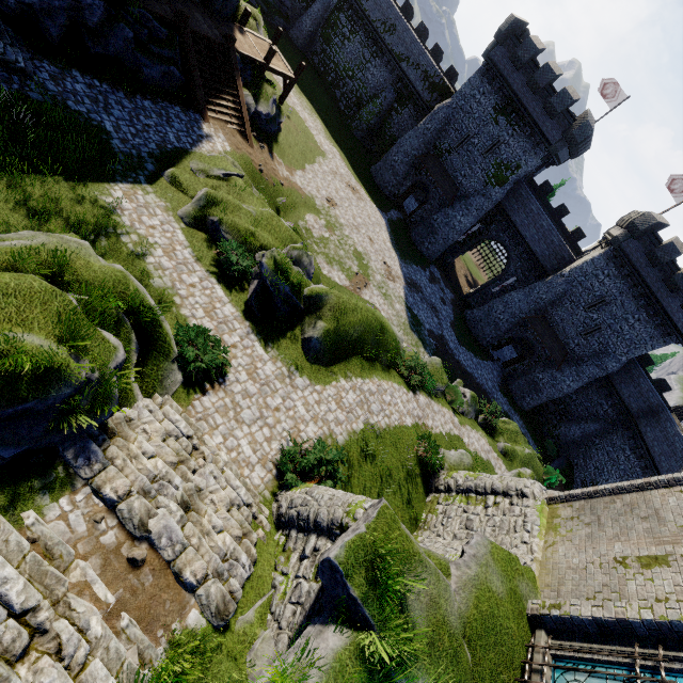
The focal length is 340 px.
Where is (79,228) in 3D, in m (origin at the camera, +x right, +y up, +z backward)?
(-8.65, 3.72, -11.27)

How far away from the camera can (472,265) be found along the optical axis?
175 feet

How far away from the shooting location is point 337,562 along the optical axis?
6379 millimetres

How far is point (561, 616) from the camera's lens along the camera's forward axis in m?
8.45

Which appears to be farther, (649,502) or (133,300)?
(649,502)

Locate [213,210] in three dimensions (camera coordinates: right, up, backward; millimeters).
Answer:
(-5464, 5602, -14633)

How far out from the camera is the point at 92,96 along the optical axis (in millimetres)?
14109

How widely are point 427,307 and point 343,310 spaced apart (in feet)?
59.0

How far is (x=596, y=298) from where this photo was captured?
3127 cm

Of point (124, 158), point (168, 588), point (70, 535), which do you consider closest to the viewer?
point (70, 535)

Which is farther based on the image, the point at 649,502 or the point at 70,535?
the point at 649,502

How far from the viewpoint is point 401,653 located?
590 cm

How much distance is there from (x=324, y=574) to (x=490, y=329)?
34074 millimetres

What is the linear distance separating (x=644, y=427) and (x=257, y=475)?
37796 millimetres

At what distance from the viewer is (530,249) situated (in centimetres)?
3522

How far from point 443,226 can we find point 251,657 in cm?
3660

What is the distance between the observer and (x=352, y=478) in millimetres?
12773

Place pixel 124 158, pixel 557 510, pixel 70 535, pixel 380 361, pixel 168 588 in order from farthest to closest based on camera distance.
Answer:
pixel 380 361
pixel 124 158
pixel 557 510
pixel 168 588
pixel 70 535

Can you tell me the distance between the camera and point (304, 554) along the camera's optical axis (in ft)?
27.5

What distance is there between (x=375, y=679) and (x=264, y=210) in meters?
17.1

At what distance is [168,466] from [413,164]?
1472 inches

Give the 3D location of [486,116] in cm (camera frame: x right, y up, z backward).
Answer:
(1337, 2077, -3158)

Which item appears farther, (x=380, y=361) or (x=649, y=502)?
(x=380, y=361)
